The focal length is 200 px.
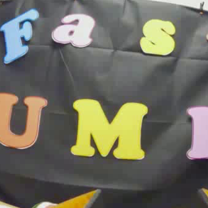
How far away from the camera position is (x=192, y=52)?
978mm

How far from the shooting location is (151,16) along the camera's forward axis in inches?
40.45

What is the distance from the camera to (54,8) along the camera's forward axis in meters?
1.09

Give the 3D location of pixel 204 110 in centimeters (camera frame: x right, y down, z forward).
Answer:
(50.9, 4.0, 91.7)

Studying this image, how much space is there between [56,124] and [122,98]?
36.5 cm

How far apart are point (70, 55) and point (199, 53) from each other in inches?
27.98

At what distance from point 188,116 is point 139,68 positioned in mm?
380

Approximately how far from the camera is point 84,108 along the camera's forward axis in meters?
0.98

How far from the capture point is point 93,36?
104.2 cm

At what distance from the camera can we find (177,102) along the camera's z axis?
37.40 inches

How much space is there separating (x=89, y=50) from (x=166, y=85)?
465 millimetres

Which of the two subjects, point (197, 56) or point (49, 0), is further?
point (49, 0)

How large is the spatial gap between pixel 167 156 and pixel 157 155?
53 mm

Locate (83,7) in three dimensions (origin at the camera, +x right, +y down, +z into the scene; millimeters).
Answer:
(-165, -675, 1086)

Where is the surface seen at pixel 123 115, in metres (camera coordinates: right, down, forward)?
(0.091, 0.065, 0.958)

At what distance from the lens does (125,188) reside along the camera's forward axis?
2.860 ft

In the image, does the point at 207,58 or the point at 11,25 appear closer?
the point at 207,58

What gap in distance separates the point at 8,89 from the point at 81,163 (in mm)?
610

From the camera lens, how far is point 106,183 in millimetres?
884

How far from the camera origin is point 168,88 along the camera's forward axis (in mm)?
968
